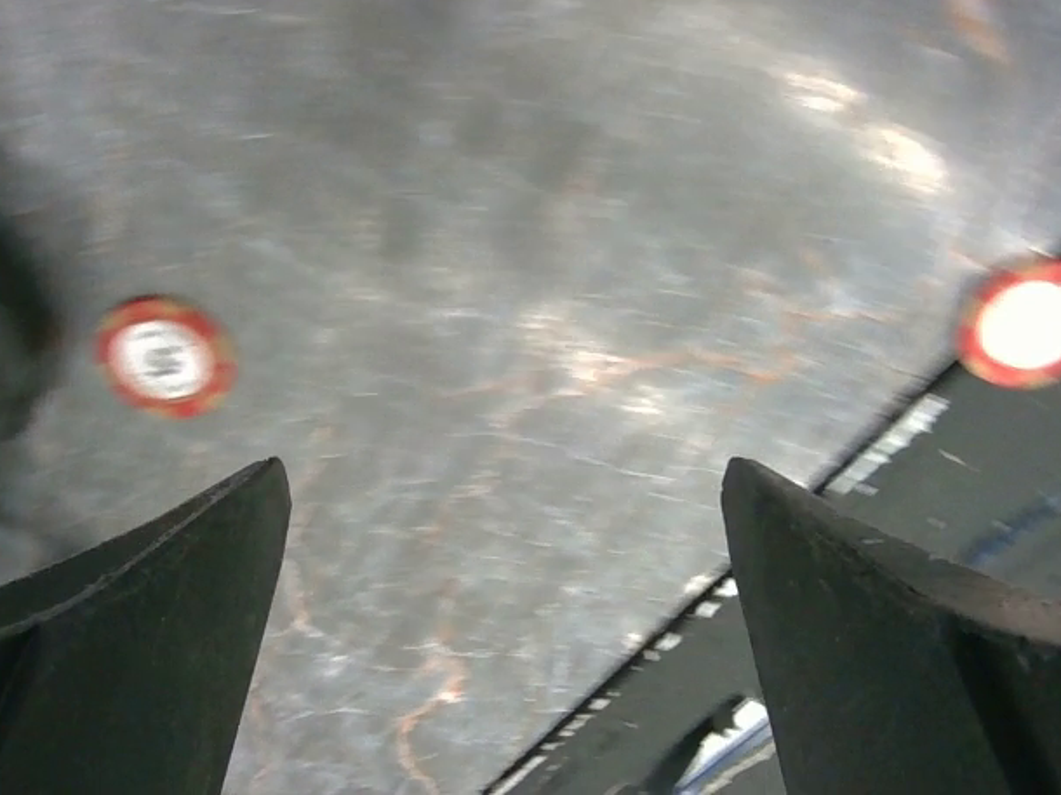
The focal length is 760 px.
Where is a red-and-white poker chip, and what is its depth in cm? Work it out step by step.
Position in the image: (167, 359)
Opposite edges: (100, 333), (233, 380)
Apparent span = sqrt((233 - 100)**2 + (380 - 333)**2) = 141 px
Physical span ~ 4.1 cm
Distance from the camera = focal length * physical span / apparent span = 760 * 4.1 / 141 = 22.1 cm
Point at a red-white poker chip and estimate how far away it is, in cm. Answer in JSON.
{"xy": [1037, 317], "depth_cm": 22.0}
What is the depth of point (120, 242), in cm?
21.4
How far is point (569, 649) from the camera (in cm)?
28.4
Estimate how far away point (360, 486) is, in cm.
25.2
